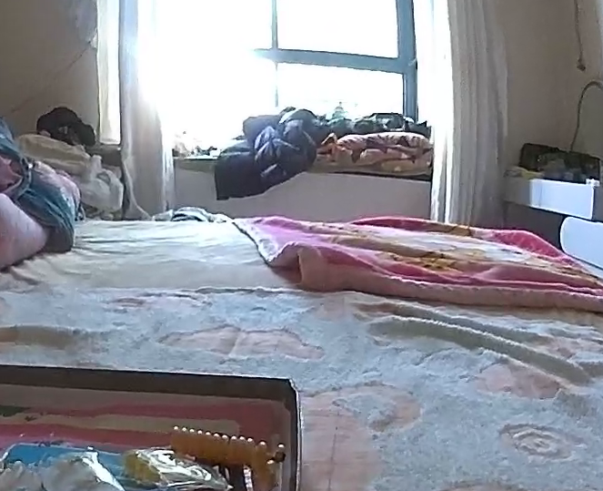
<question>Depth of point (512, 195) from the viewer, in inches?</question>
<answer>116.7 inches</answer>
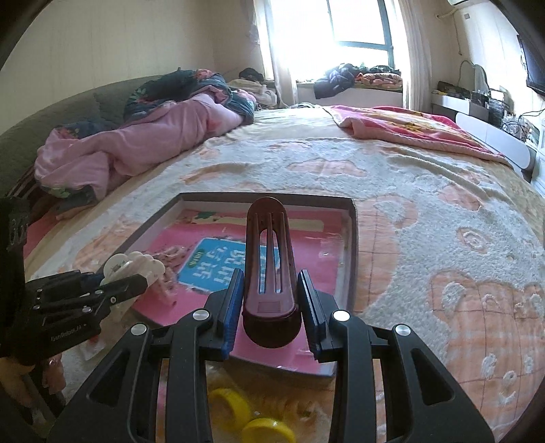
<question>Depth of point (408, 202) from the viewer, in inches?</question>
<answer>12.0 inches</answer>
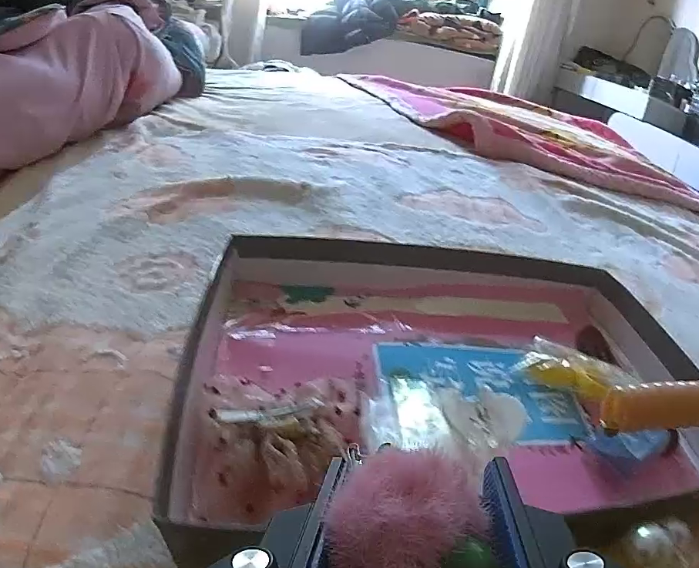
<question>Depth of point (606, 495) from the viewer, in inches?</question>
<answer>7.8 inches</answer>
